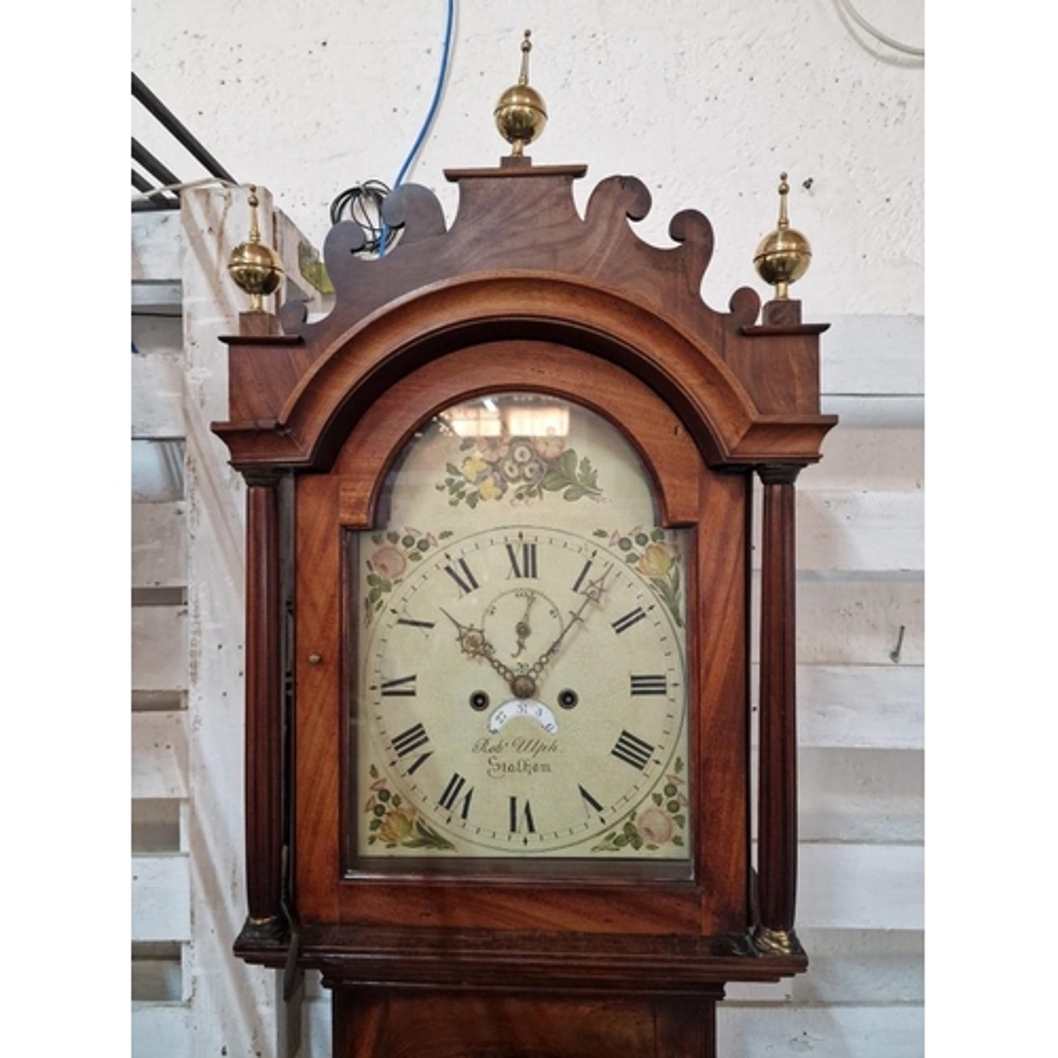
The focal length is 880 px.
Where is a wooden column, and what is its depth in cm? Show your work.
Pixel: (779, 722)
Edges: (775, 951), (779, 468)
Size in the image = √((779 - 775)² + (951 - 468)²) = 483 px
Physical size ≈ 41.4 cm
Distance = focal length · physical size / size in the image = 880 · 41.4 / 483 = 75.4 cm
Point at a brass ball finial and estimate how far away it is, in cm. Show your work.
Pixel: (783, 250)
Edges: (781, 299), (786, 174)
Size in the image = √((786 - 781)² + (299 - 174)²) = 125 px
Physical size ≈ 10.5 cm
Distance = focal length · physical size / size in the image = 880 · 10.5 / 125 = 73.9 cm
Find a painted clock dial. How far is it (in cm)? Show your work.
Pixel: (519, 644)
Edges: (515, 394), (523, 855)
Size in the image = √((523 - 515)² + (855 - 394)²) = 461 px
Physical size ≈ 42.2 cm
Distance = focal length · physical size / size in the image = 880 · 42.2 / 461 = 80.6 cm
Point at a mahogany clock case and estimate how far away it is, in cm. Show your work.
Pixel: (309, 591)
Edges: (525, 159), (525, 1048)
Size in the image = 1048 - 159 = 889 px
Physical size ≈ 77.8 cm
Distance = focal length · physical size / size in the image = 880 · 77.8 / 889 = 77.0 cm
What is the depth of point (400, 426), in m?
0.79
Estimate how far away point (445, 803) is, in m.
0.80
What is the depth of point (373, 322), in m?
0.75
